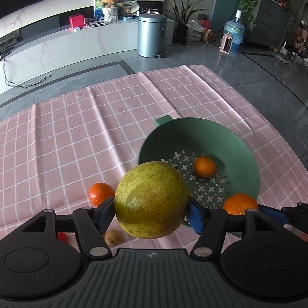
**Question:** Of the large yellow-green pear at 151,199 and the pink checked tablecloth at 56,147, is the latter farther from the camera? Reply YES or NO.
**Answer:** YES

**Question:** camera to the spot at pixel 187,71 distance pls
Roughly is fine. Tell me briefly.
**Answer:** 0.55 metres.

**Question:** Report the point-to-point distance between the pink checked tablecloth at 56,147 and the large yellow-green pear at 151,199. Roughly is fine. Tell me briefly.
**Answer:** They're about 0.31 metres apart.

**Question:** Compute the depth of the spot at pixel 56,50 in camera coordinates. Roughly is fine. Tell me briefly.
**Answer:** The depth is 1.13 metres.

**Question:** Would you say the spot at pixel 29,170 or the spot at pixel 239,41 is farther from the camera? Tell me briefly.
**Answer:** That would be the spot at pixel 239,41.

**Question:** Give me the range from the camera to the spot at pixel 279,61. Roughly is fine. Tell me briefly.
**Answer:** 2.06 metres, roughly.

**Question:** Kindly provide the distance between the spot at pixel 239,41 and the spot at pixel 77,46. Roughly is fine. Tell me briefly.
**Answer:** I get 1.92 metres.

